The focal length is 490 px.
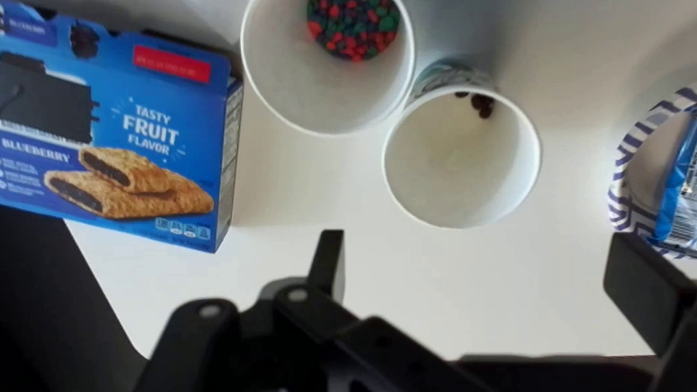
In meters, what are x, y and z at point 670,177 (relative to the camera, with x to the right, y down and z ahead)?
(0.241, -0.014, 0.350)

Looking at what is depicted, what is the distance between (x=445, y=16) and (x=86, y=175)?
0.969ft

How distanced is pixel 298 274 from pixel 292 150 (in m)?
0.13

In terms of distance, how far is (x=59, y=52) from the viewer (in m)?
0.34

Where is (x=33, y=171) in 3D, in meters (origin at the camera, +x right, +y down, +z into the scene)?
(-0.242, -0.019, 0.395)

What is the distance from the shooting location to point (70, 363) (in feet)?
3.43

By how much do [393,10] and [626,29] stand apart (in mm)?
159

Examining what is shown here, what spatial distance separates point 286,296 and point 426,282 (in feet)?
1.18

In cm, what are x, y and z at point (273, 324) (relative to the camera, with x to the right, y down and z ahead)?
(-1.7, 2.9, 11.2)

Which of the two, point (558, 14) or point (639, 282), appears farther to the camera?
point (558, 14)

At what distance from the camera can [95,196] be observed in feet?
1.32

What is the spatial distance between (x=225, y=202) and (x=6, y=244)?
698 millimetres

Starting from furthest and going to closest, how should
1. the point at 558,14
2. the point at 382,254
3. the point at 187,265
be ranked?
1. the point at 187,265
2. the point at 382,254
3. the point at 558,14

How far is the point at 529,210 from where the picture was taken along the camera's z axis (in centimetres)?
40.3

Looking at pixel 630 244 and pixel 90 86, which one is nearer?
pixel 630 244

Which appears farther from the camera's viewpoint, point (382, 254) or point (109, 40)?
point (382, 254)

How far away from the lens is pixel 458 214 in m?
0.31

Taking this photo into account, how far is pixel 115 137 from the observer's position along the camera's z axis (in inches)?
14.55

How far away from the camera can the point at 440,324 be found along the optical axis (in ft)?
1.58

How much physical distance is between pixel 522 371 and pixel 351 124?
0.19 meters

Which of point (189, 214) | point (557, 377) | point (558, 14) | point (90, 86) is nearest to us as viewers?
point (557, 377)

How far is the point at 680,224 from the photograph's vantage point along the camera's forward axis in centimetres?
34.7

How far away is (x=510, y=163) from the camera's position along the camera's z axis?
12.32 inches
